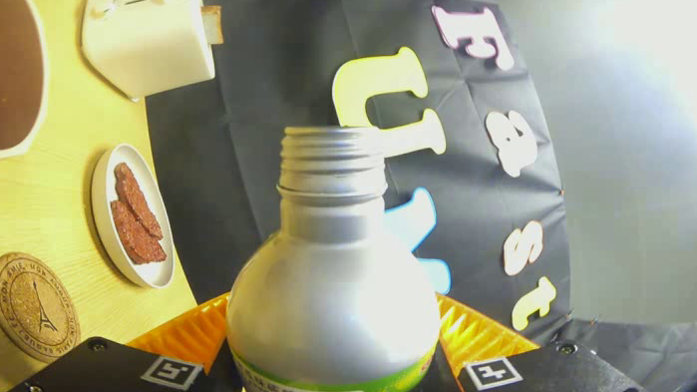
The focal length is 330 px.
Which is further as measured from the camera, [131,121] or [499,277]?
[499,277]

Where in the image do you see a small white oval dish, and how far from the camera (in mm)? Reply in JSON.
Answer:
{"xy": [134, 215], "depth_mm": 335}

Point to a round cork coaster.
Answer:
(34, 307)

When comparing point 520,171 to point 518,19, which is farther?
point 518,19

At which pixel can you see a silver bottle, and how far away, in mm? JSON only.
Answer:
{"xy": [331, 296], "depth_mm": 78}

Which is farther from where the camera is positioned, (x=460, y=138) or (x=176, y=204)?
(x=460, y=138)

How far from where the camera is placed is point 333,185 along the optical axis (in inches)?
3.20

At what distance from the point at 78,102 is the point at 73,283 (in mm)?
258

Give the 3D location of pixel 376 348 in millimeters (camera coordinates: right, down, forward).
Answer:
(7, 45, 76)

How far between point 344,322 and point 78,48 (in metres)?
0.485

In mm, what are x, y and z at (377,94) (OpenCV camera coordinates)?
(76, -297, 798)

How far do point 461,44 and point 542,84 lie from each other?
1.545 metres

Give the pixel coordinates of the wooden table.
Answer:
(17, 207)

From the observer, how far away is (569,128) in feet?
5.961

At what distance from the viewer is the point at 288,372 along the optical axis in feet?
0.246

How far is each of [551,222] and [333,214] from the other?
1254 millimetres

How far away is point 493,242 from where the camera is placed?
92.4 cm

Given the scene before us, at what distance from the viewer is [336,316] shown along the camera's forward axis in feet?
0.250

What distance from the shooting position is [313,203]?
0.082m

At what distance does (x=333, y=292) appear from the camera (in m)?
0.079

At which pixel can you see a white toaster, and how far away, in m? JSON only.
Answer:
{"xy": [151, 33], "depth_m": 0.286}

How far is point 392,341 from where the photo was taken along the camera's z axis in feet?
0.255
